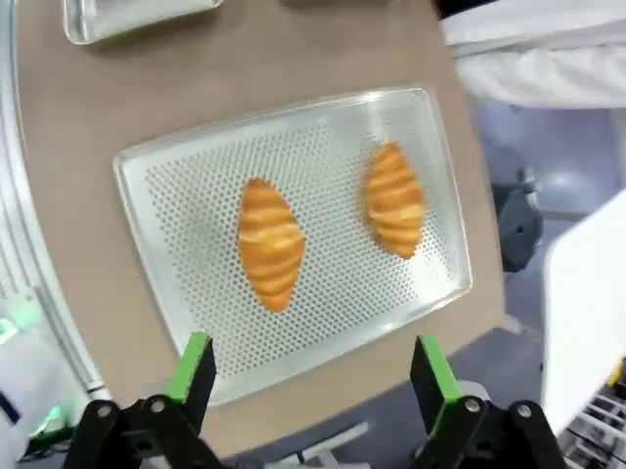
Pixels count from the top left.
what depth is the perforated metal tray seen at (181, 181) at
0.362 metres
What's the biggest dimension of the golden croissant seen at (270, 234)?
0.135 metres
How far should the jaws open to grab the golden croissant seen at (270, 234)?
0.069 metres
